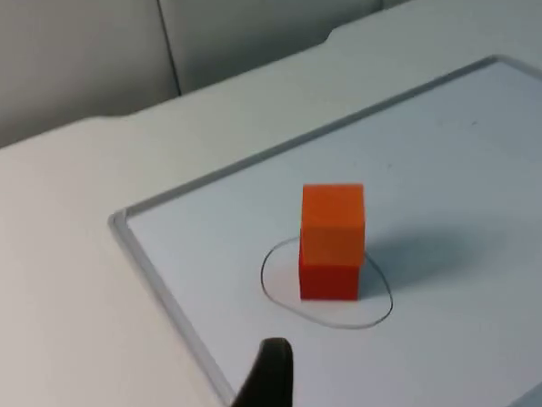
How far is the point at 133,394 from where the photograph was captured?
0.44 meters

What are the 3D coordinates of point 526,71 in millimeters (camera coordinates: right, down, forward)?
(344, -177, 757)

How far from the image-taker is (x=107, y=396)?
44.4 cm

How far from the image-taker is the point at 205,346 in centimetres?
46.7

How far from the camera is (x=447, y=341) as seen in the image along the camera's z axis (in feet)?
1.48

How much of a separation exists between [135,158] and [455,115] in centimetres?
39.6

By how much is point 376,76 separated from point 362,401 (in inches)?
19.71

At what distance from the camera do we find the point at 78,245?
0.58 metres

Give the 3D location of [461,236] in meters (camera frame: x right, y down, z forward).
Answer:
(0.183, 0.032, 0.536)

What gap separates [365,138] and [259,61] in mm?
313

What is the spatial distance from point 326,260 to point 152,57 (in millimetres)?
488

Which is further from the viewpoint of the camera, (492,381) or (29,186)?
(29,186)

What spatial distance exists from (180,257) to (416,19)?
603 millimetres

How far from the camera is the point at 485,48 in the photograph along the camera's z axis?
0.82 metres

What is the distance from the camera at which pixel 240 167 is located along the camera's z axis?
64.8cm

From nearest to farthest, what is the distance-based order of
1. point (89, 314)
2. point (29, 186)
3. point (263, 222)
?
point (89, 314) < point (263, 222) < point (29, 186)

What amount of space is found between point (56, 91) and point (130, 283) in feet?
1.18

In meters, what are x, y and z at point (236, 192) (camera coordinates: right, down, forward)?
(-0.038, -0.012, 0.615)

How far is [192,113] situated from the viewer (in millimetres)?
754

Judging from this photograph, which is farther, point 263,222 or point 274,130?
point 274,130

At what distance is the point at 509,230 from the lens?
0.54 meters

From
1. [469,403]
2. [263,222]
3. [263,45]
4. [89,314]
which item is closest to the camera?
[469,403]

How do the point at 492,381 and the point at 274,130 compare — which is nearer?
the point at 492,381
